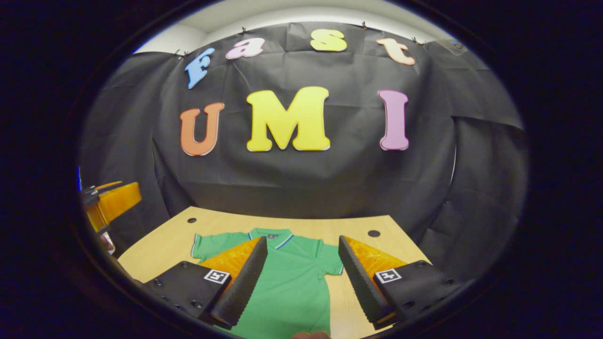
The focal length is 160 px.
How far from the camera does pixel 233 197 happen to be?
0.67m

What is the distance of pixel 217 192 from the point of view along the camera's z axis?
2.196 feet

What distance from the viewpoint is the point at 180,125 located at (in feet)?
1.96

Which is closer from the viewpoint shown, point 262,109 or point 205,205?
point 262,109

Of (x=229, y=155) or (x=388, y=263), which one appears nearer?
(x=388, y=263)

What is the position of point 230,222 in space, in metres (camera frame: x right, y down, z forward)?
(-0.336, 0.261, 0.608)

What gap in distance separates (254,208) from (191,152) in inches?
18.84

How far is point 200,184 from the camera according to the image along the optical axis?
0.66m

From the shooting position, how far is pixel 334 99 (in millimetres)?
554

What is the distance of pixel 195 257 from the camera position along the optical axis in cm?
33.3

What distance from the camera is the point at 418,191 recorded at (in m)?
0.61

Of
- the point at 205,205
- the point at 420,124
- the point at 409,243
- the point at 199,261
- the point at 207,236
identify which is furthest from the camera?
the point at 205,205

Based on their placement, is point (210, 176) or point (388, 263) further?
point (210, 176)

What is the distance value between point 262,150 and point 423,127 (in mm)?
787

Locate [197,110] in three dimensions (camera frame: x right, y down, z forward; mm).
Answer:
(-553, -378, 583)

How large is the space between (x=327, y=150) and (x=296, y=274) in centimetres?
51.7

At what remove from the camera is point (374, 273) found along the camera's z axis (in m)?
0.07

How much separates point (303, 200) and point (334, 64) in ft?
2.47

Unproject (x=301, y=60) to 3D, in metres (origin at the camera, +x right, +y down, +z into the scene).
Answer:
(-0.005, -0.611, 0.525)

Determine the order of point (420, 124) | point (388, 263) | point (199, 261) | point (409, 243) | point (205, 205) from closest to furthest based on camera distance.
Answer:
point (388, 263), point (199, 261), point (409, 243), point (420, 124), point (205, 205)

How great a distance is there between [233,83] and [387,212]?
1068mm

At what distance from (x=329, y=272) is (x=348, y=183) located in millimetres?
415

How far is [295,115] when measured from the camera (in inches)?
22.76
